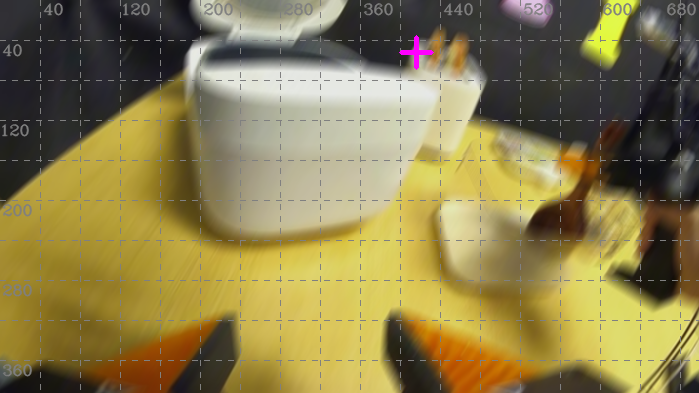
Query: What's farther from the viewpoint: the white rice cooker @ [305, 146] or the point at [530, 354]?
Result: The point at [530, 354]
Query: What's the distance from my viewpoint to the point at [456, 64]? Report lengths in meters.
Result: 0.486 metres
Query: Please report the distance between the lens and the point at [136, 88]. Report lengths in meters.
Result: 0.731 metres
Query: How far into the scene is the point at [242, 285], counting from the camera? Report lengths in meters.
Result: 0.301 metres
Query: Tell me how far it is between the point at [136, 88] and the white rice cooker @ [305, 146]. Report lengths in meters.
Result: 0.764 metres
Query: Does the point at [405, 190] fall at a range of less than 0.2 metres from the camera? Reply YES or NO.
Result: NO
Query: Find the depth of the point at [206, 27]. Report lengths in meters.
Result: 0.647 metres
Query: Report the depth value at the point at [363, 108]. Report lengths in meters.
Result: 0.242 metres
